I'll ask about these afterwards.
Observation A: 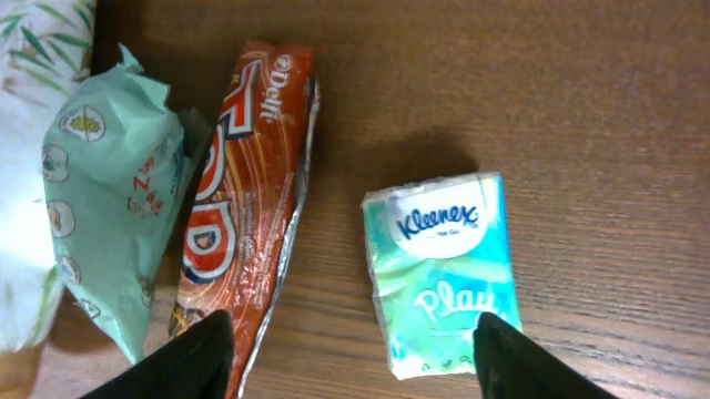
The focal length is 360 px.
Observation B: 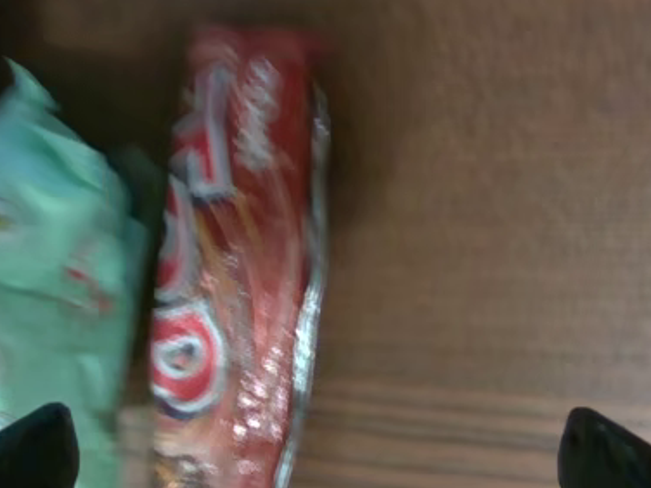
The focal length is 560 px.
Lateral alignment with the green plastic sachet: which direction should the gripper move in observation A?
left
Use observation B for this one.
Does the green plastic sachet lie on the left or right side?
left
